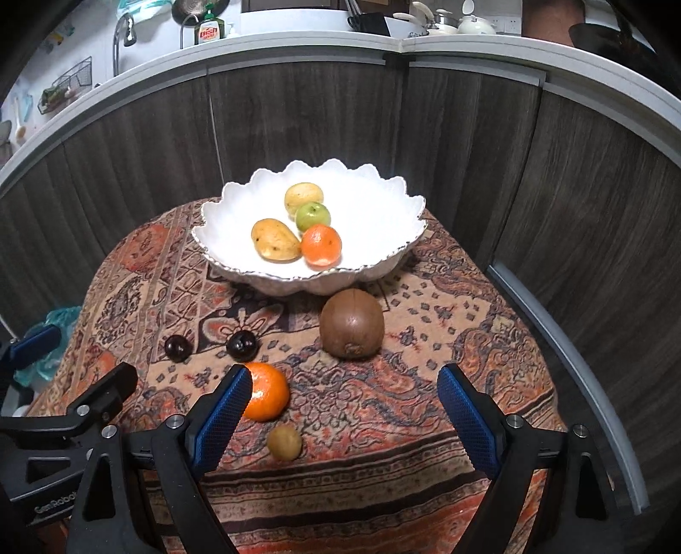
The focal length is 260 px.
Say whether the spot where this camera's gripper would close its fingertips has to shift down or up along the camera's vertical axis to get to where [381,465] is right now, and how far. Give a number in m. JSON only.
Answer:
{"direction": "down", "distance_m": 0.091}

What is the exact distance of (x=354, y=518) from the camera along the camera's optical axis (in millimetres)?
133

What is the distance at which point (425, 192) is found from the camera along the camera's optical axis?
1.798 ft

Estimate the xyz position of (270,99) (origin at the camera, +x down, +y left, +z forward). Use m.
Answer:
(-0.413, 0.160, 0.433)

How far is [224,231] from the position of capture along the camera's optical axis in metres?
0.312

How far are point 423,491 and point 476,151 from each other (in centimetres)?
48.3

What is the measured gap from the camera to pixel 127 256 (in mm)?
327

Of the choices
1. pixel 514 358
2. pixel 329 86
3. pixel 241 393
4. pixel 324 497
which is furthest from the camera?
pixel 329 86

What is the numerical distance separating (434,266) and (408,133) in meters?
0.414

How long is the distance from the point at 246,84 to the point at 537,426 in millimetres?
706

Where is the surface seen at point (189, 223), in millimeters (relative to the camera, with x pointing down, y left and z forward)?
(-121, 271, 389)

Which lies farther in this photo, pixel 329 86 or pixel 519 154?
pixel 329 86

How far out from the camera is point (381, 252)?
0.318 m

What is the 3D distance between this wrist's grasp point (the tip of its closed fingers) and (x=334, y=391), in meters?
0.090

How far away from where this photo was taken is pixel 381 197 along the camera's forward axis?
367 millimetres

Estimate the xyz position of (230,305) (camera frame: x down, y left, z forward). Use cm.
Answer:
(1.4, 12.6, 27.1)

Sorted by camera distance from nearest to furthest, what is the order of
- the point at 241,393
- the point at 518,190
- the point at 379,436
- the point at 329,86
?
the point at 241,393 → the point at 379,436 → the point at 518,190 → the point at 329,86

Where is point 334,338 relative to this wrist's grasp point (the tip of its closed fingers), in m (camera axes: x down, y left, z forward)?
(-0.001, 0.009, 0.077)

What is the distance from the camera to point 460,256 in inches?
13.36

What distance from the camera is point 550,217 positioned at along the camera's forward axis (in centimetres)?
28.1

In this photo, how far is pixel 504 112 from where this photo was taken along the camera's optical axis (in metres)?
0.276

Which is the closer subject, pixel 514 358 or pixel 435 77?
pixel 514 358

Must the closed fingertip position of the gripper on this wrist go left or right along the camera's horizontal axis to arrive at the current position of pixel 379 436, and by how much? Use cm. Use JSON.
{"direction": "right", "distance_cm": 2.5}

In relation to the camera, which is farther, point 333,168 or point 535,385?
point 333,168

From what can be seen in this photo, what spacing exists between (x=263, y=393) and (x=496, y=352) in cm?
21.8

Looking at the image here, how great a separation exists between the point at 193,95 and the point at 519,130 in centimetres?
60.1

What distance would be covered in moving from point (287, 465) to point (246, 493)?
4.1 centimetres
